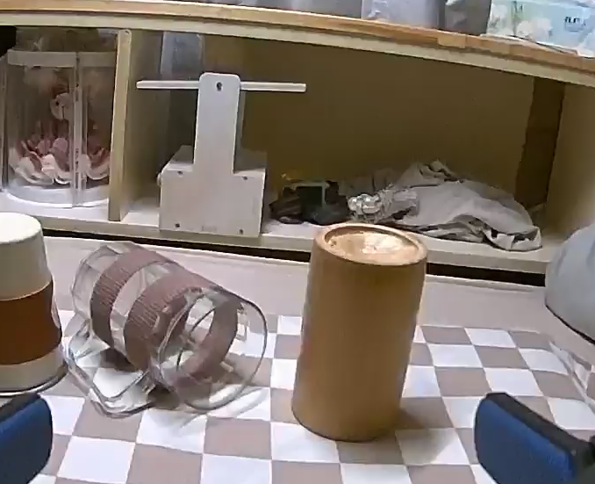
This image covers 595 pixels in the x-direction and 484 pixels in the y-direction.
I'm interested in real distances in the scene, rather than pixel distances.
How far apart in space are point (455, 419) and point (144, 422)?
0.665ft

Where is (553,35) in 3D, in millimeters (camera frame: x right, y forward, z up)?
(376, 871, 299)

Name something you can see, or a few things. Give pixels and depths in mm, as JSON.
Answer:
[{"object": "tall tan cylinder", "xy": [355, 330], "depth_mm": 371}]

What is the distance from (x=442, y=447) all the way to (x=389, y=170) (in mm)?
641

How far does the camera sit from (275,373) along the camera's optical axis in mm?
458

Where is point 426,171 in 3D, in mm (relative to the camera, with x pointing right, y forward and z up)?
(187, 936, 102)

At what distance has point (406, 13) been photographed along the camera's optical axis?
3.424ft

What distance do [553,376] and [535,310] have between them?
1.039 feet

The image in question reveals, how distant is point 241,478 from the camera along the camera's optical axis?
0.348m

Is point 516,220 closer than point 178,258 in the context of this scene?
No

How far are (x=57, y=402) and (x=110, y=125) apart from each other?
1.795 ft

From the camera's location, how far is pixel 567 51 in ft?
2.639

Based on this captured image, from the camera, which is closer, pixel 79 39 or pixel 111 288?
pixel 111 288

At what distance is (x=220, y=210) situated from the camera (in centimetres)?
81.0

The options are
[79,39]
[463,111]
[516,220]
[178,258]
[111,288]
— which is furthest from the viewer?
[463,111]

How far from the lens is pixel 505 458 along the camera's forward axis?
0.386 feet

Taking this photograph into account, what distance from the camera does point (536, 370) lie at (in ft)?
1.595

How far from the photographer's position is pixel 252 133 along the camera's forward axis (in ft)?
3.385
